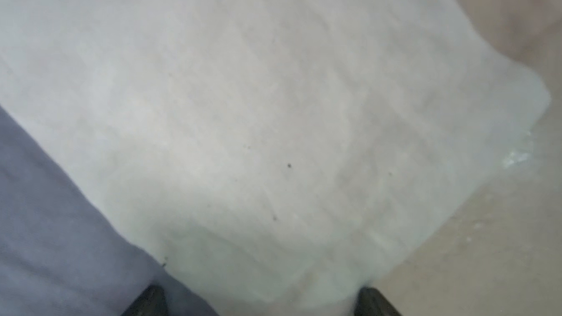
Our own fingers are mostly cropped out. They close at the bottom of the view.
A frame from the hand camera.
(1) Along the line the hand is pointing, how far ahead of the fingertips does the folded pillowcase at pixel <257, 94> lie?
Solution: ~2.5 centimetres
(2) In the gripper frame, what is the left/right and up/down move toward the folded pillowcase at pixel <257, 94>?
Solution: left 0.2 centimetres, up 6.2 centimetres
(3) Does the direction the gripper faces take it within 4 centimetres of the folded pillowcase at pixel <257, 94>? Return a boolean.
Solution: false
